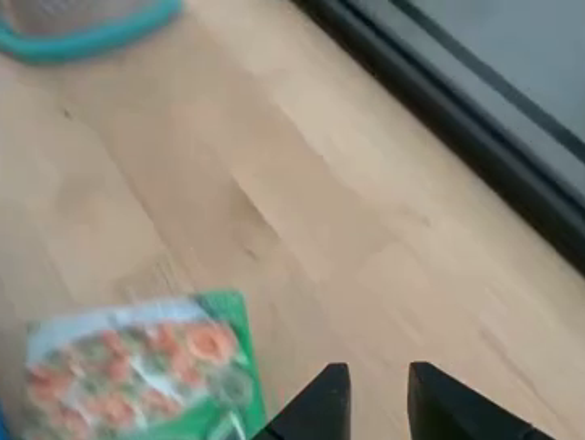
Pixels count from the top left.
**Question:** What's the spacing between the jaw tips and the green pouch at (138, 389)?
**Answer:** 0.086m

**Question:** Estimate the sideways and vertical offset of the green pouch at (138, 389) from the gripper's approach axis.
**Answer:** left by 0.069m, down by 0.028m

